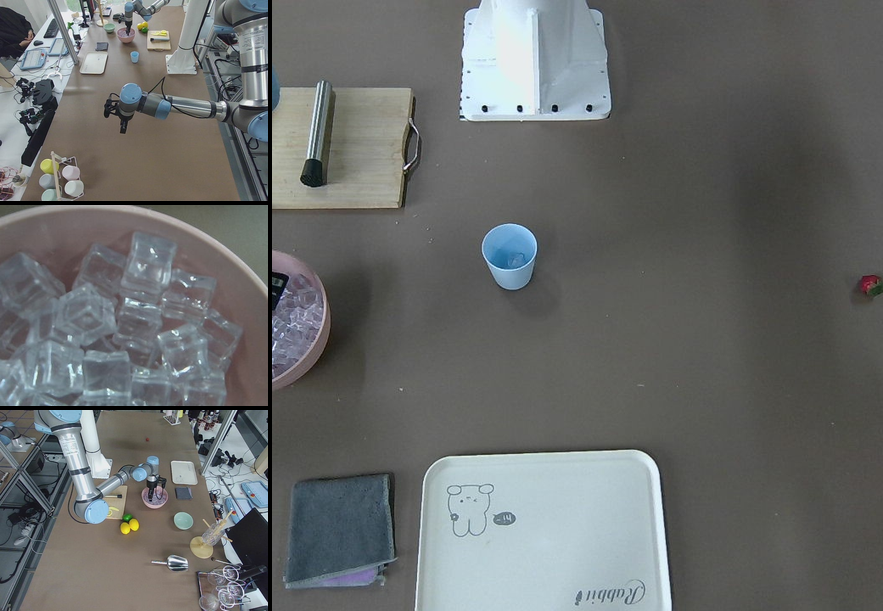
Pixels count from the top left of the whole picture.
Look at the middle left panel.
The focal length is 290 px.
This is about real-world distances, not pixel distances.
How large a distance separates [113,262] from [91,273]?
13 mm

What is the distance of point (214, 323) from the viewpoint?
168mm

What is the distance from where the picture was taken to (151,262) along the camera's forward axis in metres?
0.150

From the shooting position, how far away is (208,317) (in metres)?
0.167

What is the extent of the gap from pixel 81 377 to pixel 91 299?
0.040m

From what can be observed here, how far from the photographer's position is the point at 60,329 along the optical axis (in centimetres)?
15.0

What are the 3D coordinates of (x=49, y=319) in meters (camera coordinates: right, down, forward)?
(-0.043, 0.007, 0.150)

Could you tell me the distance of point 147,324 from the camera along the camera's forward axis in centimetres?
15.8

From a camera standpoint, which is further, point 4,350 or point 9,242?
point 4,350

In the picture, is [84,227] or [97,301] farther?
[97,301]

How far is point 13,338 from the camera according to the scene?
0.153 m

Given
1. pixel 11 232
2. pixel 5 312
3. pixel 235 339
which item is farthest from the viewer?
pixel 235 339

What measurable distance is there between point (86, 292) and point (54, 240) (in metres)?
0.031

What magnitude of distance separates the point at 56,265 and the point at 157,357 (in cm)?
7.3

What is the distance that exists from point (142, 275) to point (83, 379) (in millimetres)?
61

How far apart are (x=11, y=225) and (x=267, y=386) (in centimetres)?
15.1

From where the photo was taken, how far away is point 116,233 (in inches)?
5.51

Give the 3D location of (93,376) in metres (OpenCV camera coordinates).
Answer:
(-0.020, 0.036, 0.150)

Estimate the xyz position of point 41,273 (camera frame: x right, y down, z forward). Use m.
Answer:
(-0.047, -0.016, 0.147)

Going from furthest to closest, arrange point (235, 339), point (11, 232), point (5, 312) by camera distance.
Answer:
point (235, 339)
point (5, 312)
point (11, 232)

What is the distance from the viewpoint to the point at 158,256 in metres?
0.149

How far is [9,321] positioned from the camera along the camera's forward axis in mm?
149
